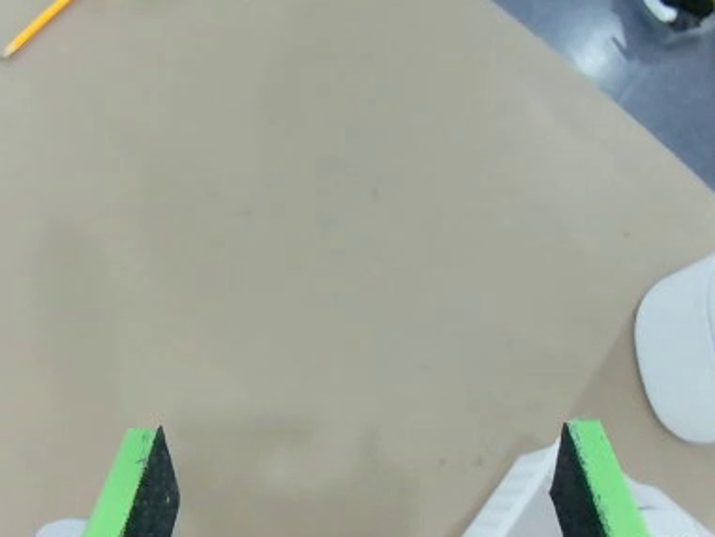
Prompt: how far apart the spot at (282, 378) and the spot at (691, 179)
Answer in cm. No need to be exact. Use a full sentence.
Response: The real-world distance between the spot at (282, 378) and the spot at (691, 179) is approximately 37 cm.

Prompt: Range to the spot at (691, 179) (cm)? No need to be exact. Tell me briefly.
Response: The depth of the spot at (691, 179) is 52 cm.

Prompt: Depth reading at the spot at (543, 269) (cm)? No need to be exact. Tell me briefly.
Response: The depth at the spot at (543, 269) is 48 cm.

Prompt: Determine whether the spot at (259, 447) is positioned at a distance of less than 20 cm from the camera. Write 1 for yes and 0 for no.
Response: 0

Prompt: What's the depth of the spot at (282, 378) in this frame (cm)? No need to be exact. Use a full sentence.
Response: In camera coordinates, the spot at (282, 378) has a depth of 42 cm.

